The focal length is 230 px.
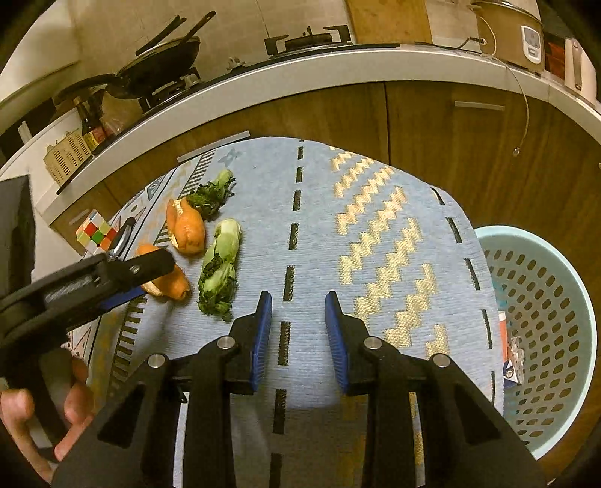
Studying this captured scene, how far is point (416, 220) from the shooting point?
15.8 centimetres

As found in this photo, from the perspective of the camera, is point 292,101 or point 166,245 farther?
point 292,101

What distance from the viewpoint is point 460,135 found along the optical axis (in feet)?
1.09

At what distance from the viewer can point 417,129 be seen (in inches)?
13.20

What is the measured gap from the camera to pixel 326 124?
0.34 m

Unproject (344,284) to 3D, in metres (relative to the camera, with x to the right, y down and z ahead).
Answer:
(0.028, 0.025, 0.139)

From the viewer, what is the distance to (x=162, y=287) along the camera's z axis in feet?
0.51

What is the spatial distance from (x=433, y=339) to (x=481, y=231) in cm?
18.4

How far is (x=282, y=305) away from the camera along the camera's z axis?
14.1 cm

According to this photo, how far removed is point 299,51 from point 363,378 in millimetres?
588

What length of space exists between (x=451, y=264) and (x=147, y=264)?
20.1 centimetres

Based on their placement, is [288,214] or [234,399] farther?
[288,214]

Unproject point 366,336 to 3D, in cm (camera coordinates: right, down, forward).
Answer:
(2.7, 3.7, 8.5)

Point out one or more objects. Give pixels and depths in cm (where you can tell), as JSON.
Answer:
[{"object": "greens", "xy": [210, 194], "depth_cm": 21.7}, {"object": "peels", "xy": [170, 287], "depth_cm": 15.5}, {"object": "kitchen counter", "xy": [300, 71], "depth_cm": 25.8}, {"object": "pale green perforated bin", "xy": [545, 330]}]

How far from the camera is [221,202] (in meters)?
0.23

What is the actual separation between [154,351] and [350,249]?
6.70 inches

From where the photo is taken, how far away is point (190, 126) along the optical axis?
0.31m
